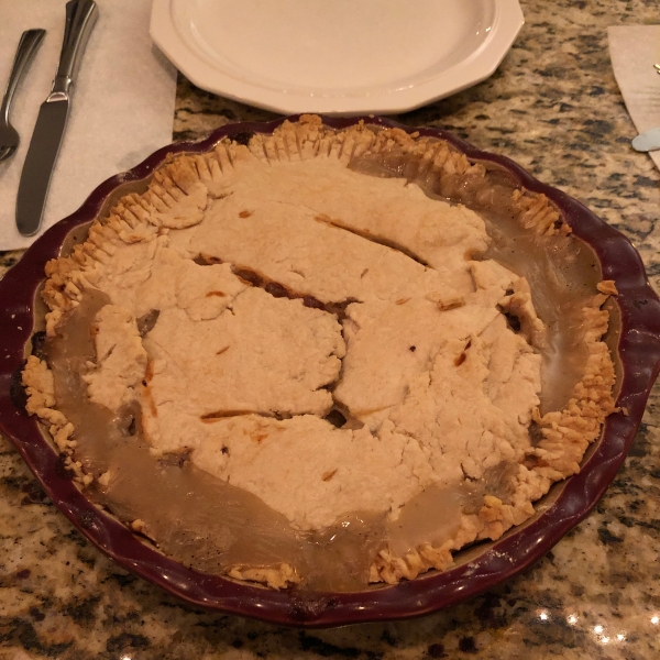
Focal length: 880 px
Prompt: Tell me the width of the pot pie at 322,354 in the real world. A rough figure will do.
Response: about 10 inches

Prompt: Camera-to-pot pie at 322,354 range? A rough figure will do.
Response: about 15 inches

